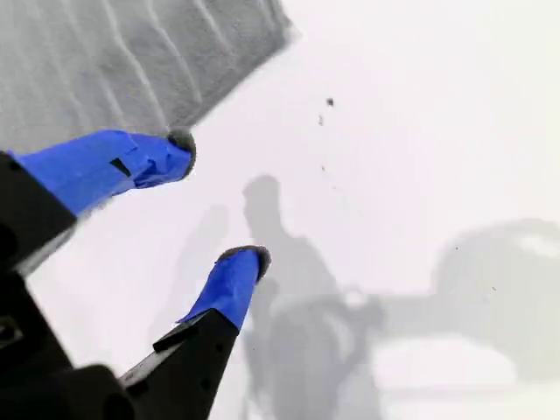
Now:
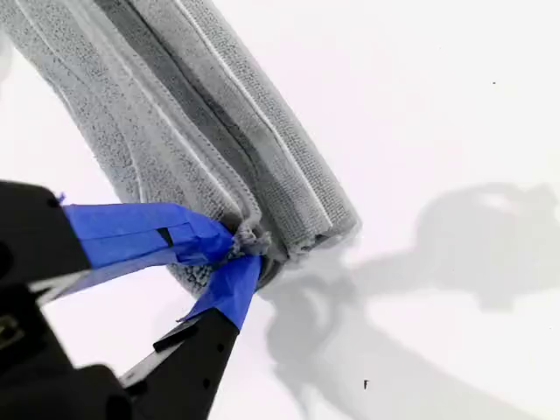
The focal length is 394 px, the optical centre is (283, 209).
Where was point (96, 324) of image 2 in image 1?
out of view
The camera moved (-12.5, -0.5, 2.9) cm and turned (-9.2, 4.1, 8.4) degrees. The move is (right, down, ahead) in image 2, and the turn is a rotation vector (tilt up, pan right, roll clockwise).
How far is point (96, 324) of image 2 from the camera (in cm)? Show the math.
Same point in image 1: out of view, so can't triangulate
Depth by eye ≈ 26.0 cm
